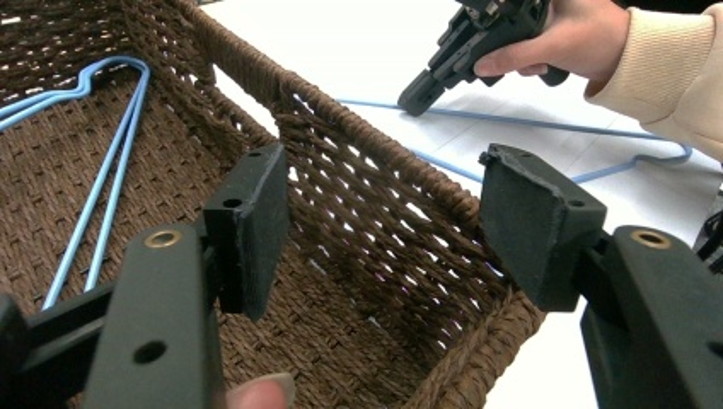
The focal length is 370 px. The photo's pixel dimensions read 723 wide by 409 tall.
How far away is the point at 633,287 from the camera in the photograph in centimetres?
6.2

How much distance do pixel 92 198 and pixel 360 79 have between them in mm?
262

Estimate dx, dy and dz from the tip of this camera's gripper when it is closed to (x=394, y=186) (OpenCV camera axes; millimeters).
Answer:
(9, -3, 48)

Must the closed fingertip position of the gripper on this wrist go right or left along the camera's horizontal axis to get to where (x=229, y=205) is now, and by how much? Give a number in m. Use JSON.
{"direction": "left", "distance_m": 0.033}

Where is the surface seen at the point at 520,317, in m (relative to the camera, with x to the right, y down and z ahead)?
(0.044, 0.031, 0.102)

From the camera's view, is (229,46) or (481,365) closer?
(481,365)

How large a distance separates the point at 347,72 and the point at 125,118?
21.3 cm

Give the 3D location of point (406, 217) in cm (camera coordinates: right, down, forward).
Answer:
(1.9, 0.5, 15.8)

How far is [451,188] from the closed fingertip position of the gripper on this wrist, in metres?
0.04

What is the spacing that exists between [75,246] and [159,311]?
216 millimetres

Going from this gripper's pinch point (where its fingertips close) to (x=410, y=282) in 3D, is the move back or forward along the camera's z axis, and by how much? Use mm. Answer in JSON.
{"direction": "forward", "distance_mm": 67}

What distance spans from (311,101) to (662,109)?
0.979ft

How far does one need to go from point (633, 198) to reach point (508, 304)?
287 millimetres

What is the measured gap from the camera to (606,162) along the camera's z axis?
34.7cm

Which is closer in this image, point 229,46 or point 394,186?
point 394,186

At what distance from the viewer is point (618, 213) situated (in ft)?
1.01

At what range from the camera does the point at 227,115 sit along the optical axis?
243mm

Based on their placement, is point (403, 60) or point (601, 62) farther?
point (403, 60)

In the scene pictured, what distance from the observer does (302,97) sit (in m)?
0.17

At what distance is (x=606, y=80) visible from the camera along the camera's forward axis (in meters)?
0.30

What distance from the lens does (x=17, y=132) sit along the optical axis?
0.28m

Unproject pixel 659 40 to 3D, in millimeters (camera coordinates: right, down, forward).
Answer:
(223, -124, 276)

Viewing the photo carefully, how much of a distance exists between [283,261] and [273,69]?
11.7 centimetres

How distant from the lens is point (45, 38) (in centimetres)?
28.7

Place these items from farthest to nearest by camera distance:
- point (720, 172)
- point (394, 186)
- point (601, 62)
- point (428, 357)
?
point (720, 172)
point (601, 62)
point (428, 357)
point (394, 186)

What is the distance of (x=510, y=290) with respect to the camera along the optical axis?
0.12m

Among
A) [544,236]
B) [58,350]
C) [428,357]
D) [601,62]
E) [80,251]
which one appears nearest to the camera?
[58,350]
